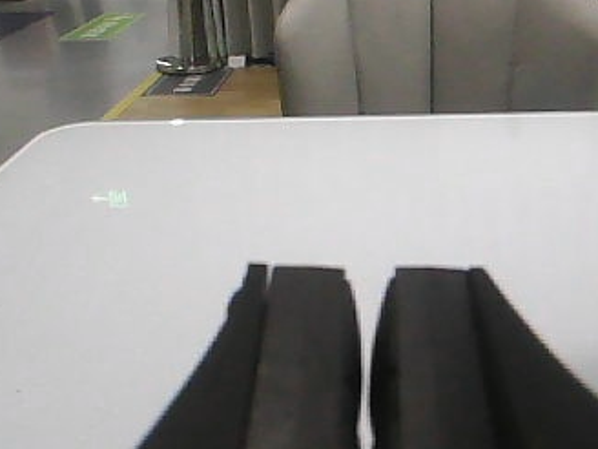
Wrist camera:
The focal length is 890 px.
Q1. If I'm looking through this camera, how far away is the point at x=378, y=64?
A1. The depth is 1309 millimeters.

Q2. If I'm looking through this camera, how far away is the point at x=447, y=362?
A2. The depth is 93 millimeters.

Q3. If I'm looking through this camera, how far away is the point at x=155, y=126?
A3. The depth is 876 millimeters.

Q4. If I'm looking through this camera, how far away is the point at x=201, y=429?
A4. The depth is 81 millimeters.

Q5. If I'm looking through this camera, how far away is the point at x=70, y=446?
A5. The depth is 444 millimeters.

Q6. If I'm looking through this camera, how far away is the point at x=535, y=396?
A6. The depth is 82 millimeters.

